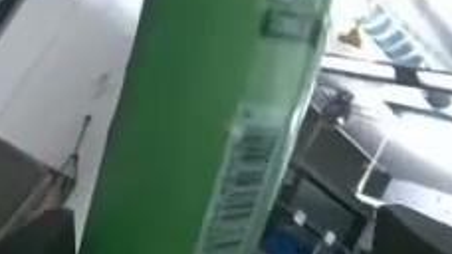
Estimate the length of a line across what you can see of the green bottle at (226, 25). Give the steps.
Actual size ~ 2.8 cm
Opposite edges: (145, 3), (319, 51)
Size in pixels = sqrt((319 - 145)**2 + (51 - 3)**2) = 180 px
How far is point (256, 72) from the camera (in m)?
0.096
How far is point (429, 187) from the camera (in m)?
5.505
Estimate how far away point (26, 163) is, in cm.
258.9
